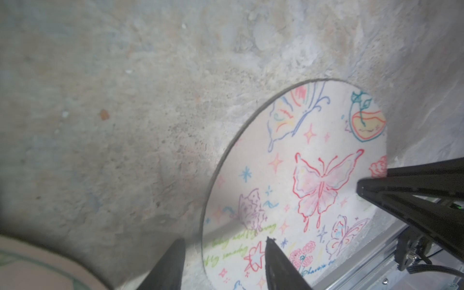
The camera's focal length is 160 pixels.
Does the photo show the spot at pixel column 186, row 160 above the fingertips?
Yes
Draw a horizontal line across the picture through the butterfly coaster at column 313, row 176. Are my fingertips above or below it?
Below
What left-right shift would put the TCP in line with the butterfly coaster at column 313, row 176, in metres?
Right 0.065 metres
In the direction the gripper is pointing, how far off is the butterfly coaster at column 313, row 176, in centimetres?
3.7 centimetres
